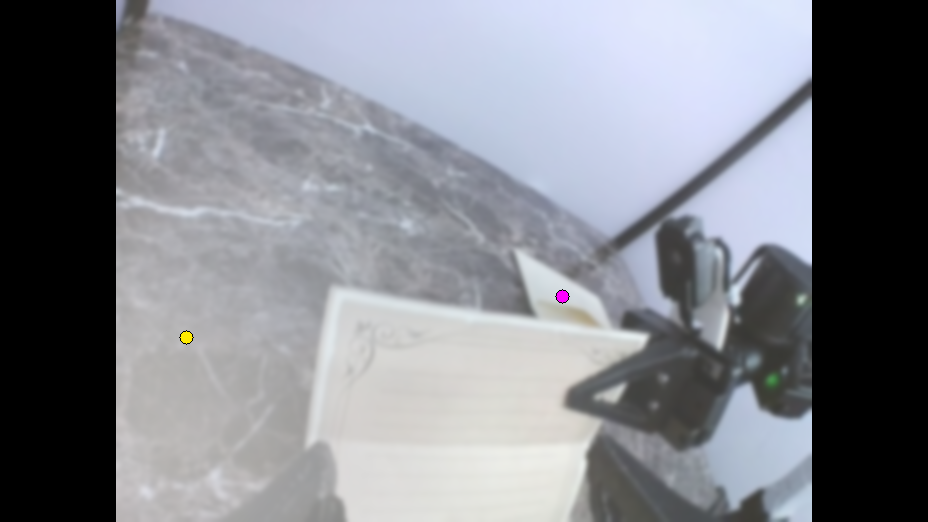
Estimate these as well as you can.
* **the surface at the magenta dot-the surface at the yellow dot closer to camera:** The surface at the yellow dot.
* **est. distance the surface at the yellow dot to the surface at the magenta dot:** 18.4 inches.
